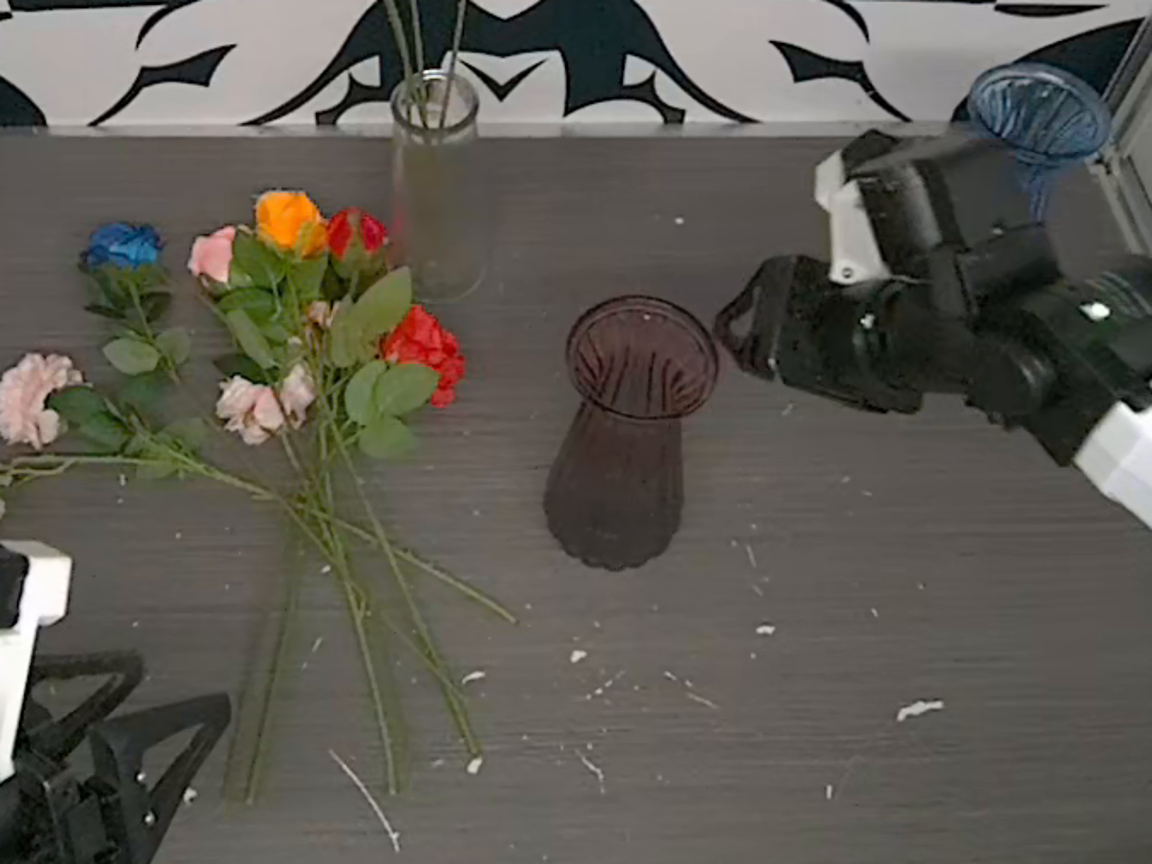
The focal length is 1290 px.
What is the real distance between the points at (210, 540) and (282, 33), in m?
0.478
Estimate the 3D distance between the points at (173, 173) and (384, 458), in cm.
39.3
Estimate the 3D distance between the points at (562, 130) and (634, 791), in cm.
65.9
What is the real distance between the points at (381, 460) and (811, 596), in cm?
33.6
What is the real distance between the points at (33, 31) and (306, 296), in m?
0.386
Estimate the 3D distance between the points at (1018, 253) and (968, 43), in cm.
70.2
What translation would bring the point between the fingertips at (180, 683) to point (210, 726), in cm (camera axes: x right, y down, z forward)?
2.1, 0.9, -3.3
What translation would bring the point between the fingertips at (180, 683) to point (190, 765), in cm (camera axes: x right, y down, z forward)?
1.4, 2.3, -4.4
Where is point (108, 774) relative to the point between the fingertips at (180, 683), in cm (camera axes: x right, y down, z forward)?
-1.2, 0.9, -8.8
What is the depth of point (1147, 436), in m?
0.495
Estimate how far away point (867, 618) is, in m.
0.935
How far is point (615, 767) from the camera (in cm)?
86.6
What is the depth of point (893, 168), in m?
0.594
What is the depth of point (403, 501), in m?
0.981
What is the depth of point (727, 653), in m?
0.915
